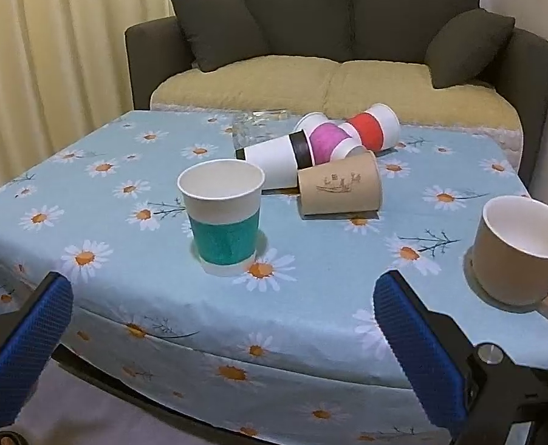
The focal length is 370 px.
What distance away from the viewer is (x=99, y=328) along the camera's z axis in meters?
0.382

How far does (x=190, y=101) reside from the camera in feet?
3.595

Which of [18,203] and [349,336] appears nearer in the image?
[349,336]

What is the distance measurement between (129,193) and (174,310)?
0.227 m

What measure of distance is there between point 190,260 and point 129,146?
1.168ft

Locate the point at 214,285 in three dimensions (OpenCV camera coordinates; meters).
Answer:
(-0.054, 0.058, 0.339)

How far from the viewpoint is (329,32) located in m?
1.345

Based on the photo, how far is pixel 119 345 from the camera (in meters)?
0.393

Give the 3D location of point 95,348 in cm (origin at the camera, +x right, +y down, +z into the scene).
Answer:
(-22.6, 17.3, 43.1)

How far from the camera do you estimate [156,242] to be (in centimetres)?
39.2

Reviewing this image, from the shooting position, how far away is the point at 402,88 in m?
0.989

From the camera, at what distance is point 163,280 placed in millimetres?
343

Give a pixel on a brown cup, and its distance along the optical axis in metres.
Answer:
(341, 187), 0.398 metres

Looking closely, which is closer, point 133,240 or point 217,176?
point 217,176

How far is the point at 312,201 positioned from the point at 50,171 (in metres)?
0.446

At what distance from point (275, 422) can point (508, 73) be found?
109.0 cm

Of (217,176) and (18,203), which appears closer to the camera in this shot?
(217,176)

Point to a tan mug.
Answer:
(523, 251)

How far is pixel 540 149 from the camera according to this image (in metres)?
0.873
